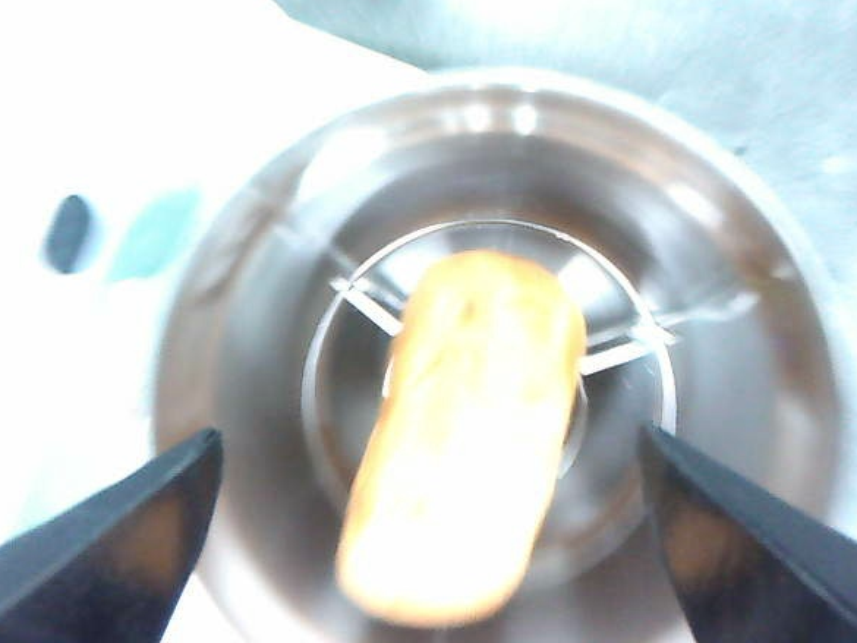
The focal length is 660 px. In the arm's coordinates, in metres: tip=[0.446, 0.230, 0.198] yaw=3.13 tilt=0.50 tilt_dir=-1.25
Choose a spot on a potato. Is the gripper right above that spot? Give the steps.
Potato: pixel (463, 431)
Going straight down, the gripper lands at: (453, 431)
Gap right in the picture ≈ 0.002 m
Gap up in the picture ≈ 0.000 m
Picture right, in the arm's axes = (cos(yaw), sin(yaw)) = (cos(3.13), sin(3.13)) = (-1.000, 0.012)
Picture up, in the arm's axes = (-sin(yaw), cos(yaw)) = (-0.012, -1.000)
Move = gap right × picture right + gap up × picture up = 0.002 × (-1.000, 0.012) + 0.000 × (-0.012, -1.000) = (-0.002, 0.000) m
New position = tip + move = (0.446, 0.230) + (-0.002, 0.000) = (0.444, 0.230) m
Distance to move = √((-0.002)² + 0.000²) = 0.002 m
Lined up (within 0.02 m)? 0.002 < 0.02, so yes
